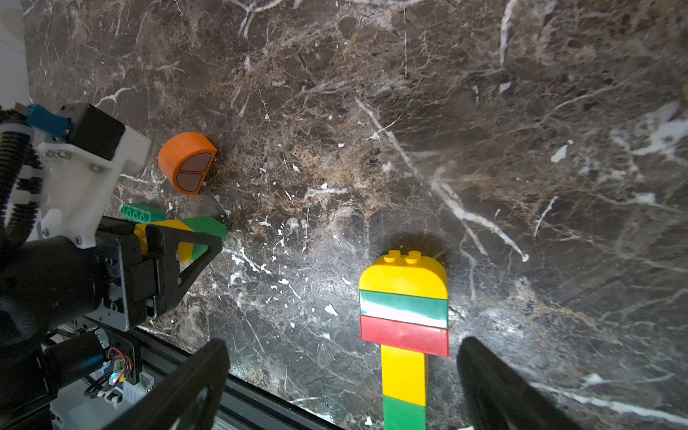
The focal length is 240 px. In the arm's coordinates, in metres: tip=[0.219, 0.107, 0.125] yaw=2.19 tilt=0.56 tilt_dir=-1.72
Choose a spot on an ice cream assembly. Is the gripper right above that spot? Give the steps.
Ice cream assembly: at (404, 316)
Where the gripper would land: (394, 280)
Gap right in the image ~ 0.008 m
Gap up in the image ~ -0.024 m
Image right, in the arm's axes = (cos(yaw), sin(yaw)) = (cos(2.19), sin(2.19)) = (-0.580, 0.814)
Image up, in the arm's axes = (-sin(yaw), cos(yaw)) = (-0.814, -0.580)
Move = gap right * image right + gap up * image up = 0.008 * (-0.580, 0.814) + (-0.024) * (-0.814, -0.580) = (0.015, 0.020) m
Target = tip + move = (0.219, 0.107) + (0.015, 0.020) = (0.234, 0.127) m
Distance to move = sqrt(0.015**2 + 0.020**2) = 0.025 m
Lined up (within 0.02 m)? 0.025 >= 0.02, so no
